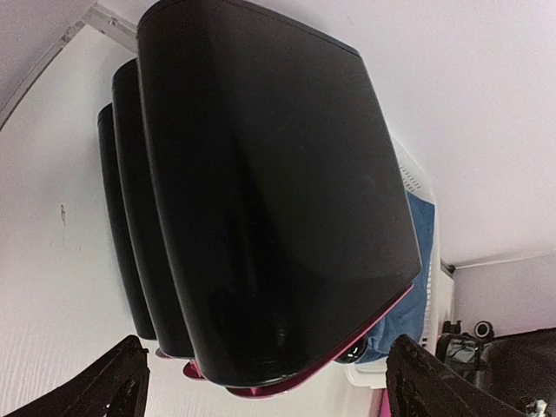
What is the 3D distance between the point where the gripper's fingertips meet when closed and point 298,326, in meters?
0.028

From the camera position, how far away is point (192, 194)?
0.372 feet

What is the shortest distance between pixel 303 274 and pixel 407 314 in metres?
0.343

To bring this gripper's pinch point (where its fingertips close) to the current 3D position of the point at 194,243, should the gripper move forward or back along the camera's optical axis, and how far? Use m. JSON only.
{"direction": "forward", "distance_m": 0.020}

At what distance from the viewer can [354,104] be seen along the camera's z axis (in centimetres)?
19.1

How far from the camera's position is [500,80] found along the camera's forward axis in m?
0.264

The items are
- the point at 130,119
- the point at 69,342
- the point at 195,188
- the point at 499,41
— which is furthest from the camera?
the point at 499,41

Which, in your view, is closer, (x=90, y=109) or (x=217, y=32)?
(x=217, y=32)

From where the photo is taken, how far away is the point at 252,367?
0.357 feet

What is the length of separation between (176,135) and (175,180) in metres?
0.019

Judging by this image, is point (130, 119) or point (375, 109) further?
point (375, 109)

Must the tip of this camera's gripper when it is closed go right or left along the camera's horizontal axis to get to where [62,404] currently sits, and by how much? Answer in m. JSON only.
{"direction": "left", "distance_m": 0.050}

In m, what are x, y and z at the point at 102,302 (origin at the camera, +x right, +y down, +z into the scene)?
(-0.145, 0.085, 0.218)

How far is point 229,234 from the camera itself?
0.112 metres

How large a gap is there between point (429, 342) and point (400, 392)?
0.426 metres

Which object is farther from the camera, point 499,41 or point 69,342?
point 499,41

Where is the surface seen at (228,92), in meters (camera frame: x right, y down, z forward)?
(-0.018, -0.048, 0.120)

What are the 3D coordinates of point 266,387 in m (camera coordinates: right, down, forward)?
(-0.002, 0.079, 0.111)

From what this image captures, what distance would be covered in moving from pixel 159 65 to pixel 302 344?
13.8cm

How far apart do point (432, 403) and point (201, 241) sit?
0.098 meters

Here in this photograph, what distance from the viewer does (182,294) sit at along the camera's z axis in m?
0.117

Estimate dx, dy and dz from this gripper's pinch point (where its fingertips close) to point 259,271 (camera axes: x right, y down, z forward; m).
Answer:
(-0.003, -0.026, 0.021)

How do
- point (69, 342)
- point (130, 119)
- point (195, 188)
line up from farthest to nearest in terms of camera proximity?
point (69, 342), point (130, 119), point (195, 188)

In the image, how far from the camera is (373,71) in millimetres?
329

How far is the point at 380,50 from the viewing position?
298 millimetres

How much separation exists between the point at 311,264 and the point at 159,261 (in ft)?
0.261

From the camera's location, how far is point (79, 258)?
0.214 meters
